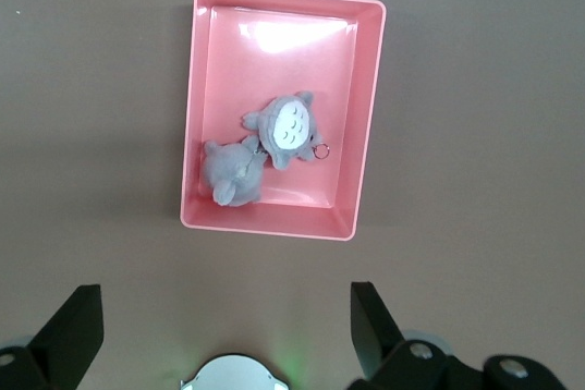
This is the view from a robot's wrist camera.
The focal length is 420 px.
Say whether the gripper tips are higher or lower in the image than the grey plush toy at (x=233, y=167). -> The gripper tips are lower in the image.
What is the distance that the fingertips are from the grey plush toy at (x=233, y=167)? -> 44.3 centimeters in a straight line.
